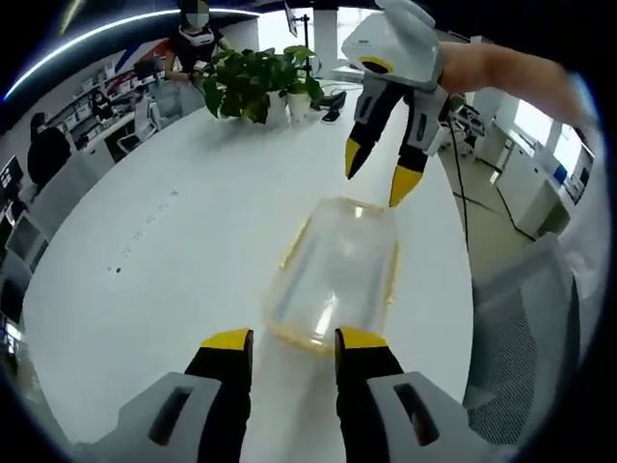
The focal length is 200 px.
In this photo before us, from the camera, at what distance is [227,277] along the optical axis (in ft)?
0.872

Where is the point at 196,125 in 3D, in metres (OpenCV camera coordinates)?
(-0.460, -0.460, 0.694)

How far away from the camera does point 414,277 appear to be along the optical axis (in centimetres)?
25.9

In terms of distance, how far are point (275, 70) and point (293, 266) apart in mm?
531

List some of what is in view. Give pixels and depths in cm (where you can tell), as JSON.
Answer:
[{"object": "grey chair", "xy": [525, 328]}, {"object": "potted plant", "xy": [253, 82], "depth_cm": 43.1}]

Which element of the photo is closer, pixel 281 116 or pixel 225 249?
pixel 225 249

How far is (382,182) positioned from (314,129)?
0.302 metres

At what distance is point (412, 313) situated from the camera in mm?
226

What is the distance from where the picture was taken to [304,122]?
0.597 meters

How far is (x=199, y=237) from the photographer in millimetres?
311

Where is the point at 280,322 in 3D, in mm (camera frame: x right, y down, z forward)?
(-29, 105, 226)

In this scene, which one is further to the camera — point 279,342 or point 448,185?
point 448,185

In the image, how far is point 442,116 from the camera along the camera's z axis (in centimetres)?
13.1

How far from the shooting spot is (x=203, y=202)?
36.8cm

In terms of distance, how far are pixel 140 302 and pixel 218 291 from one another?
14.7 cm

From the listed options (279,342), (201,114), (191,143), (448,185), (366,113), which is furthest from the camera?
(201,114)

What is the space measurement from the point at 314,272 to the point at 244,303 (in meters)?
0.101

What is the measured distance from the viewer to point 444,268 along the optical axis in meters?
0.265
